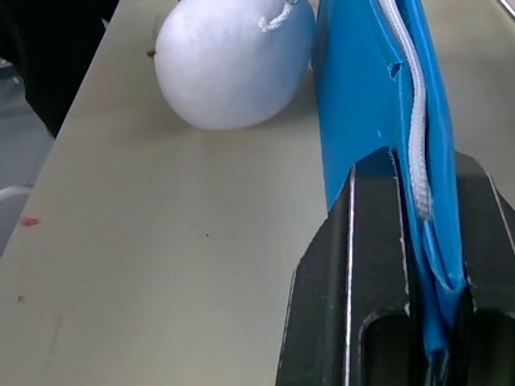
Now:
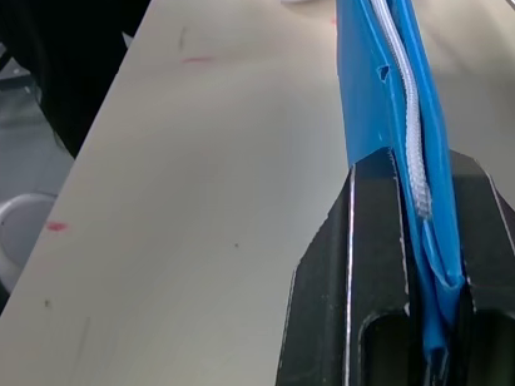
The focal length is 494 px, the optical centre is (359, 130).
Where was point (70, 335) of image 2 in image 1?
[43, 331]
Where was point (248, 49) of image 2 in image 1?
hidden
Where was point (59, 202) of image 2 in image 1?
[31, 199]
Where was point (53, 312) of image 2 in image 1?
[26, 309]
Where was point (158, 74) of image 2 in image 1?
[131, 64]
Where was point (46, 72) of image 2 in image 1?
[31, 61]
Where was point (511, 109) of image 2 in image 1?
[483, 91]
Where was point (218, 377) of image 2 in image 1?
[188, 369]
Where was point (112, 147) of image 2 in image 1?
[84, 140]
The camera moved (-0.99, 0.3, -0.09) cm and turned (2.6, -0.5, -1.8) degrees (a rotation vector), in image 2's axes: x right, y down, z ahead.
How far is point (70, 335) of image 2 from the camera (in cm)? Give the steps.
Same point in image 1: (43, 331)
Lens distortion: too large to triangulate
Depth by eye ≈ 14.8 cm
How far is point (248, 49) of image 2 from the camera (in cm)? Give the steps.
Same point in image 1: hidden, so can't triangulate
Depth by eye ≈ 26.5 cm
